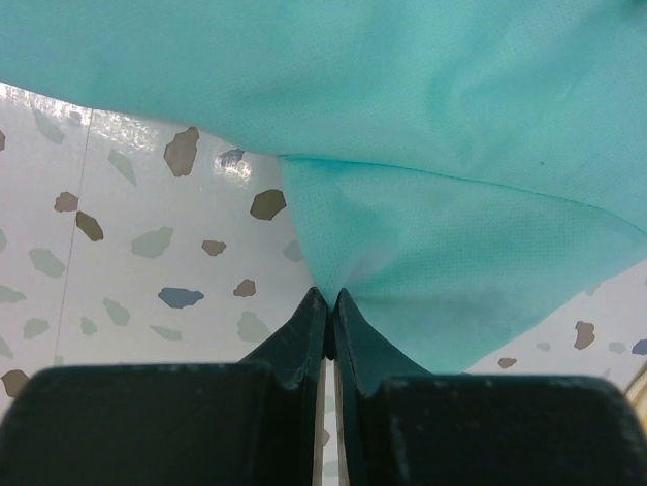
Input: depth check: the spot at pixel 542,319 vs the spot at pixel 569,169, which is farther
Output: The spot at pixel 542,319.
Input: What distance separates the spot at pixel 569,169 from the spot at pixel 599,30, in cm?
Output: Around 5.3cm.
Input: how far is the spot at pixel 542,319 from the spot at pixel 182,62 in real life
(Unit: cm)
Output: Around 19.8cm.
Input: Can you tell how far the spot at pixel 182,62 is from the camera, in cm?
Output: Around 14.5cm.
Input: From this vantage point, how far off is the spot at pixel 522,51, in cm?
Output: Around 15.2cm.
